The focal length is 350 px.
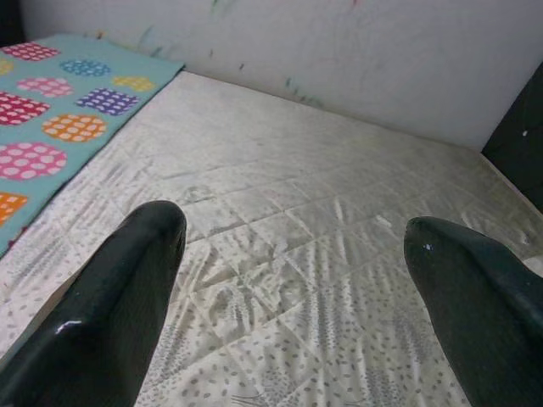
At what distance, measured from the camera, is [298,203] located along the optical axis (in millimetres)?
738

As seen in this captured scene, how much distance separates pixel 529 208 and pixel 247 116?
89.0cm

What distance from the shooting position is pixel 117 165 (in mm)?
680

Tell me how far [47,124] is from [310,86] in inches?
32.77

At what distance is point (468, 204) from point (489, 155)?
0.45m

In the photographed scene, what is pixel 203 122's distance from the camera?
92.3cm

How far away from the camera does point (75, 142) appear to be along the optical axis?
0.70m

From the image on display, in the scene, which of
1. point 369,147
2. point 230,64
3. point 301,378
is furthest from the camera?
point 230,64

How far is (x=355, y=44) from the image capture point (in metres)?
1.16

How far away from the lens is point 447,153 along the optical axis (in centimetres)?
122.1

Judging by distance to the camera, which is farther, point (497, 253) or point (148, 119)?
point (148, 119)

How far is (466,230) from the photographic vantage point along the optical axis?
84 millimetres

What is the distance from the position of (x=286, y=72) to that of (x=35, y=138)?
81.7 centimetres

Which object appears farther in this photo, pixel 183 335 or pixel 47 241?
pixel 47 241

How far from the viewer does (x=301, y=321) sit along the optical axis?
50.3 cm

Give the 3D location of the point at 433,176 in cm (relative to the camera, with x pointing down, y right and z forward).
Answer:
(-8.1, 47.5, 103.9)

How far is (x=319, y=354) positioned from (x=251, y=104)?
839 millimetres

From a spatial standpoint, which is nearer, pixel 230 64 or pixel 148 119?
pixel 148 119

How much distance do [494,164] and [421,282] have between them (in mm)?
1375

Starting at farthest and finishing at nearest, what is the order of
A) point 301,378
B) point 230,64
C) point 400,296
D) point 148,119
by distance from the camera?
point 230,64, point 148,119, point 400,296, point 301,378

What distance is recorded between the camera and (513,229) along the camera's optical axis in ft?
2.98

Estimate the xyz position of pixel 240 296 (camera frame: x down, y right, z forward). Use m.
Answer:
(0.137, -0.051, 0.511)

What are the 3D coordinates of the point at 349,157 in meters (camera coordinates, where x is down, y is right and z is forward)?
(-0.133, 0.213, 0.994)
